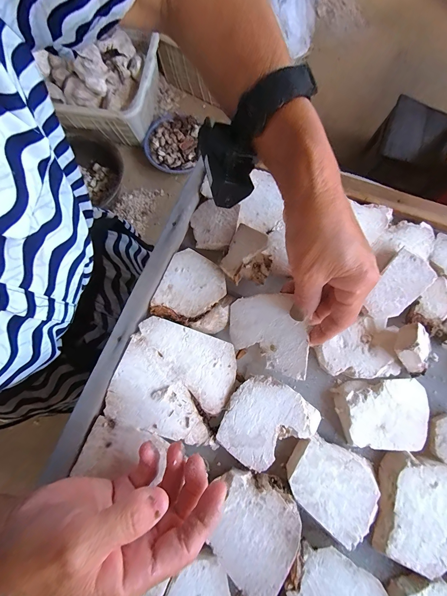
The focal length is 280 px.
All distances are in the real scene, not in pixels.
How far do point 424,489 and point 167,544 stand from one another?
22.1 centimetres

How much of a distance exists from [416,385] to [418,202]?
18.7 cm

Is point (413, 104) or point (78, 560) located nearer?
point (78, 560)

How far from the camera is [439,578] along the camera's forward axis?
0.748 ft

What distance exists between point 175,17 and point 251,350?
297 mm

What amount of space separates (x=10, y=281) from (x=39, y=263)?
2.3 cm

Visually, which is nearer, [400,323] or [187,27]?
[187,27]

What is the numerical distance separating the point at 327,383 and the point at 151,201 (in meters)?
1.243

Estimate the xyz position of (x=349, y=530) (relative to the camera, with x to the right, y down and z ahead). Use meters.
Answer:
(0.105, 0.195, 0.235)

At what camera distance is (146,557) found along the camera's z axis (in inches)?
6.64

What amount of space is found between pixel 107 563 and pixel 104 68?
1436 mm

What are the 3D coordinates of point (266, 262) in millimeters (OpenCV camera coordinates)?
(43, -36, 280)

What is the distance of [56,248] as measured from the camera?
0.225m

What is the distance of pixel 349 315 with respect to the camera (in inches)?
8.68

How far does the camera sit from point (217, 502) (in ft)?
0.598

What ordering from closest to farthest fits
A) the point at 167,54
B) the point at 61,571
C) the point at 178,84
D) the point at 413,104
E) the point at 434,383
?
1. the point at 61,571
2. the point at 434,383
3. the point at 413,104
4. the point at 167,54
5. the point at 178,84

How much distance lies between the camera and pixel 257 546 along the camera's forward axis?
0.230m

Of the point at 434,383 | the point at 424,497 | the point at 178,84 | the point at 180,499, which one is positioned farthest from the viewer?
the point at 178,84

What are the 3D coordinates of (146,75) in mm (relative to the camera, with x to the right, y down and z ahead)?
(-312, -905, 1141)

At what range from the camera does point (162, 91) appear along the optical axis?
1426mm

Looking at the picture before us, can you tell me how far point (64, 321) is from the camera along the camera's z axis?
27.4 centimetres

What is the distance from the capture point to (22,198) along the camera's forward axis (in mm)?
184

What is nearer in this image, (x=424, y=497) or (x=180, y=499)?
(x=180, y=499)
